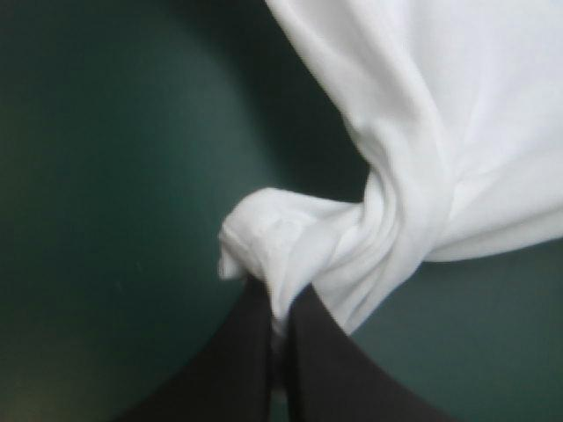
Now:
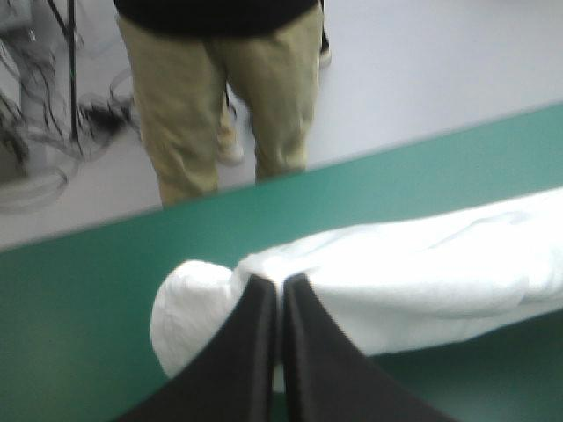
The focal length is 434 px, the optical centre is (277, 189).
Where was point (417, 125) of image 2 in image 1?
out of view
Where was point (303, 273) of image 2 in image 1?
moved
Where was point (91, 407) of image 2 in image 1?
out of view
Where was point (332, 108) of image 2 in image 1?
out of view
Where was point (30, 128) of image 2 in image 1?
out of view
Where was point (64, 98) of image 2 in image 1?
out of view
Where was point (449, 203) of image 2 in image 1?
out of view
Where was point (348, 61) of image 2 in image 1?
out of view
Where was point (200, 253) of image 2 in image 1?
out of view
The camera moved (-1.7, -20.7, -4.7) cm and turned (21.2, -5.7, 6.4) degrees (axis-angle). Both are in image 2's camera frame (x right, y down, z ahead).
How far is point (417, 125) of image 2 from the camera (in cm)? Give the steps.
In image 1: out of view, so can't triangulate
Depth by eye ≈ 173.2 cm
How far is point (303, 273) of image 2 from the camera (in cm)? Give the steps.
In image 1: it moved, so can't triangulate
Depth by eye ≈ 11.6 cm
